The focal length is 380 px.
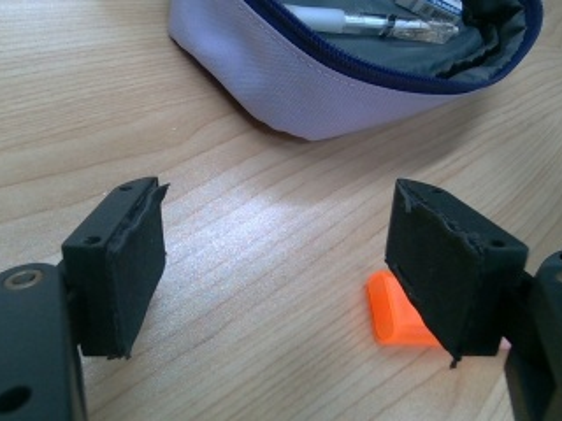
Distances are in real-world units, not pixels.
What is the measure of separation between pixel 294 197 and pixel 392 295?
0.051m

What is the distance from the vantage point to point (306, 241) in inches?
5.64

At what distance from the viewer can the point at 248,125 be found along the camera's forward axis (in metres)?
0.163

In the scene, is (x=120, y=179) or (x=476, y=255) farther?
(x=120, y=179)

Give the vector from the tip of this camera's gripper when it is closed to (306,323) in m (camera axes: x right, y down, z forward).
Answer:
(0.007, 0.035, 0.014)

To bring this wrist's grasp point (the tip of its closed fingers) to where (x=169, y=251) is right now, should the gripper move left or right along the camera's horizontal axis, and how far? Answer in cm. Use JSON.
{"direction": "left", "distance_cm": 3.8}

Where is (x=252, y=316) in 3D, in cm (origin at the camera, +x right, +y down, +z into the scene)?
(-0.9, 3.4, 12.1)

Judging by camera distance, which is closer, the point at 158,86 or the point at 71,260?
the point at 71,260

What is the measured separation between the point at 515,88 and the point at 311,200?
0.204 m

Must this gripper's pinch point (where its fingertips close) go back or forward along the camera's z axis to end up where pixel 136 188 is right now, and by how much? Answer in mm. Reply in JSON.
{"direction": "back", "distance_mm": 25}

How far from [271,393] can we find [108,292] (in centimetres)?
6.6

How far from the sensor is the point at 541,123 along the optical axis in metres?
0.257

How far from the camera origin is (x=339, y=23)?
8.22 inches

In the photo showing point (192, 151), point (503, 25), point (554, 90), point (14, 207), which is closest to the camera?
point (14, 207)

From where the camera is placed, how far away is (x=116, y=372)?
9.9cm

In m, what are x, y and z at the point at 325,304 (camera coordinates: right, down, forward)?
(0.015, 0.032, 0.132)

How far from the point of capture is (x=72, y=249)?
6.4cm

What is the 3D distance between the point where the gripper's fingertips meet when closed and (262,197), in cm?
3.6

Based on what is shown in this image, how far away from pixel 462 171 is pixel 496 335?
0.137 m

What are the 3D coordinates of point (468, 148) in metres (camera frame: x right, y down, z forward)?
(0.100, -0.034, 0.213)

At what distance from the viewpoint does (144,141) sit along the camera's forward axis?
0.458 ft

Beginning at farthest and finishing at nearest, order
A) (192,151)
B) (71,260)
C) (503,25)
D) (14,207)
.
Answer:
1. (503,25)
2. (192,151)
3. (14,207)
4. (71,260)

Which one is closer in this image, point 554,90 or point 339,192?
point 339,192

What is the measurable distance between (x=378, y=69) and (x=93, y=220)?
4.24 inches

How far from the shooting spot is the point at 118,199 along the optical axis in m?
0.082

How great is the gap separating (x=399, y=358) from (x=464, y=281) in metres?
0.065

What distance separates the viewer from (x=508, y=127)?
0.787 ft
